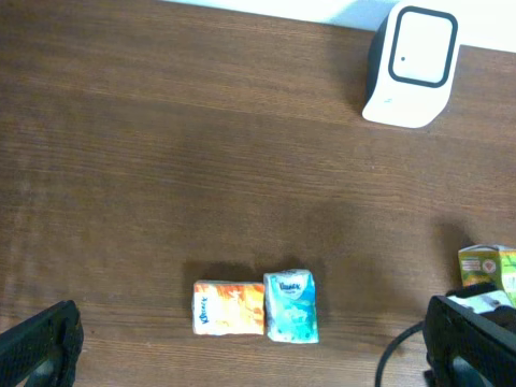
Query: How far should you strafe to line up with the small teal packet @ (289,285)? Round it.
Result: right: 4 cm
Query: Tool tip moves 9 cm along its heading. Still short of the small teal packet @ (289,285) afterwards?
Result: yep
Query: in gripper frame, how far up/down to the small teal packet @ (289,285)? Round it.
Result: down: 18 cm
